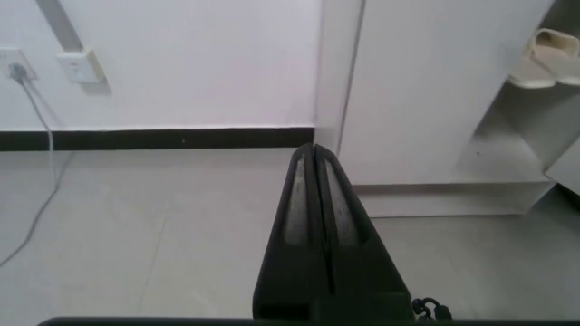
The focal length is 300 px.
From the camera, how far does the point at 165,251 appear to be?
0.702 metres

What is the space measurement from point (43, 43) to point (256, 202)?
0.644 metres

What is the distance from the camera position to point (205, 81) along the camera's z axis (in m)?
0.778

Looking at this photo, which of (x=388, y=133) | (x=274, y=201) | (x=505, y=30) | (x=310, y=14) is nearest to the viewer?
(x=505, y=30)

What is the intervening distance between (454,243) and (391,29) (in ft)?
1.892

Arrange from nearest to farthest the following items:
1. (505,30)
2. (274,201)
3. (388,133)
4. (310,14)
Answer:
(505,30) < (388,133) < (310,14) < (274,201)

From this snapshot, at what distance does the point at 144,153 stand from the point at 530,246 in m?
1.109

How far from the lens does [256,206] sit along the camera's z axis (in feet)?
2.605

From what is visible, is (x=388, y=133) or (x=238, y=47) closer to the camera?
(x=388, y=133)

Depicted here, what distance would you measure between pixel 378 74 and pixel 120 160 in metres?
0.781

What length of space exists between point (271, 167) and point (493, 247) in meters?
0.627

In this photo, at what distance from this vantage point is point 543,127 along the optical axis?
0.684m

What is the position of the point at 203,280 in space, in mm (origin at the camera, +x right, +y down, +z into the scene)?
(-185, 255, 658)

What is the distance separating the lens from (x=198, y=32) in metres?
0.694

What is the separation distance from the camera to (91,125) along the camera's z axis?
2.809ft

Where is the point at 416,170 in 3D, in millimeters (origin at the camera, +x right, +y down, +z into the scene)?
(289, 8, 646)

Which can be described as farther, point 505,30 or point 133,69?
point 133,69

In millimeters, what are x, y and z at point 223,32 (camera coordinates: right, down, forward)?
(-149, -322, 697)

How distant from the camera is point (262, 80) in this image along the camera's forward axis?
78.6 centimetres

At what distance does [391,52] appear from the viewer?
0.446 m

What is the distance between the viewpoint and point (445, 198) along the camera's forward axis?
0.785m

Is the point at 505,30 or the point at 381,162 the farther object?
the point at 381,162

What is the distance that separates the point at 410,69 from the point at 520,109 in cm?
49.8
